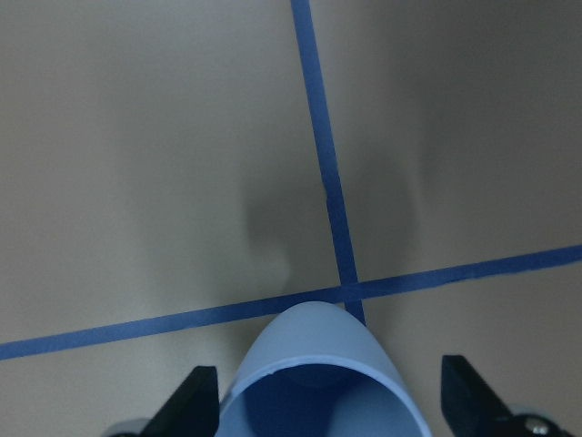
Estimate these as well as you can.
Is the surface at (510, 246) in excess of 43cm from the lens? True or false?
false
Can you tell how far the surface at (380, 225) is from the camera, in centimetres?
23.5cm
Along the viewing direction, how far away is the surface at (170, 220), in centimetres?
23.9cm
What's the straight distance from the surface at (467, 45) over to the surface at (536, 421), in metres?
0.191m
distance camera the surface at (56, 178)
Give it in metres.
0.240m
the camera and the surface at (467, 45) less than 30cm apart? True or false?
true
